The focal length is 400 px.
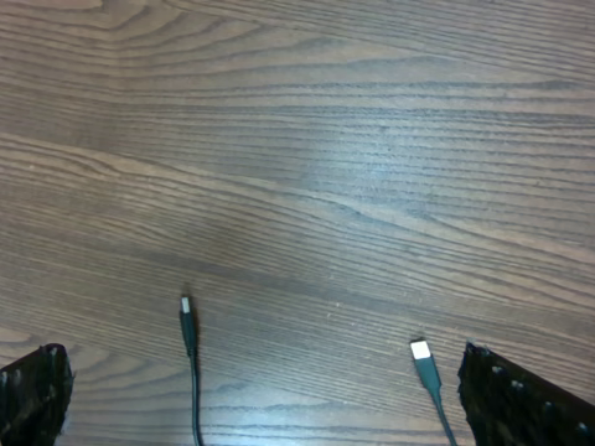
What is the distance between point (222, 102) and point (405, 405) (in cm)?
28.2

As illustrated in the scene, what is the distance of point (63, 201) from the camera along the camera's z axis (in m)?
0.32

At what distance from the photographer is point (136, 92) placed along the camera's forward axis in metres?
0.31

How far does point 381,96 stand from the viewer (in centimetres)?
31.7

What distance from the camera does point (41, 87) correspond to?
0.31m

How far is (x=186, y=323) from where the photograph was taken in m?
0.32

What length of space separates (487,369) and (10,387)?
9.4 cm

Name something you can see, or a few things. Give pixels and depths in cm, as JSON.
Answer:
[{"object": "dark plug", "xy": [186, 309], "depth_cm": 31.7}, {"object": "pale plug", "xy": [422, 353], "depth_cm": 32.3}]

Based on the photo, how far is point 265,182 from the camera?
31.7 cm

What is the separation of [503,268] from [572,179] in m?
0.09

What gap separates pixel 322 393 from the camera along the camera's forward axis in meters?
0.33

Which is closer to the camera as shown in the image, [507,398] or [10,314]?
[507,398]

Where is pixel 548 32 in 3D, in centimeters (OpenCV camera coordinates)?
(19.0, -14.4, 31.7)

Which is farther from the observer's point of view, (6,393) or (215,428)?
(215,428)

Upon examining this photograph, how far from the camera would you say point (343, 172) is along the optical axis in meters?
0.32

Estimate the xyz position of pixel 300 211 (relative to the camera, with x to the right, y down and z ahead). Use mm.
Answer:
(2, -9, 319)

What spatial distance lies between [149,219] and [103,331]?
0.10 meters
